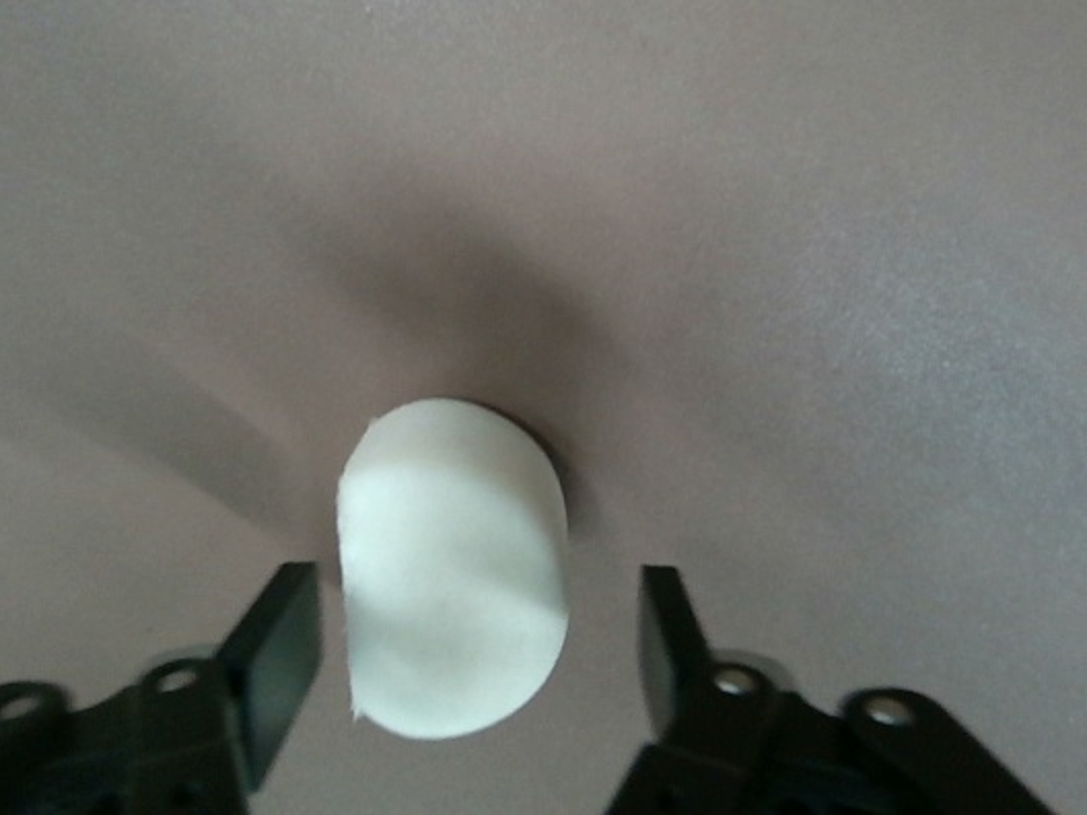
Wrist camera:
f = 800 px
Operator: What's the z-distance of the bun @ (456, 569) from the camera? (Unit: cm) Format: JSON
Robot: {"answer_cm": 14.0}
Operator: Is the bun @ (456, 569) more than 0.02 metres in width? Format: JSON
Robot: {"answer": true}
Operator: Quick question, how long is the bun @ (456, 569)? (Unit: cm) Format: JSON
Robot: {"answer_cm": 6.4}
